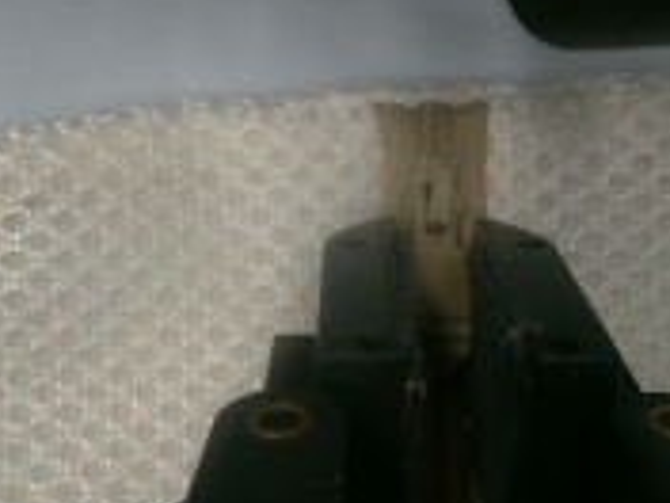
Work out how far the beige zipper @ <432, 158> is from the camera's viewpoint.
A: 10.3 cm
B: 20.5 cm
A
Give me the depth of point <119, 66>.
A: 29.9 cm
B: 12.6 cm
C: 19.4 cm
B
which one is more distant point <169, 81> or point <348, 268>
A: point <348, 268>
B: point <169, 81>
B
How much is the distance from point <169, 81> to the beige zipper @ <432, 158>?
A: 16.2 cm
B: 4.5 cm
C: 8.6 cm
B
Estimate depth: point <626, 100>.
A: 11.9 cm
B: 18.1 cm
A
